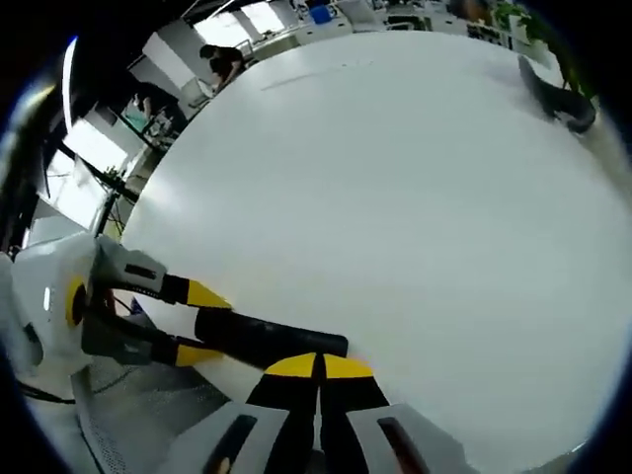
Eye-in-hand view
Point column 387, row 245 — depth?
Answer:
5.8 in
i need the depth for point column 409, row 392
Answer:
4.0 in
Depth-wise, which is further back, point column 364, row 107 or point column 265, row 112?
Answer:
point column 265, row 112
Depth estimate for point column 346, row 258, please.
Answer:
6.1 in
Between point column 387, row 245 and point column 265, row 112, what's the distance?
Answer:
14.0 in
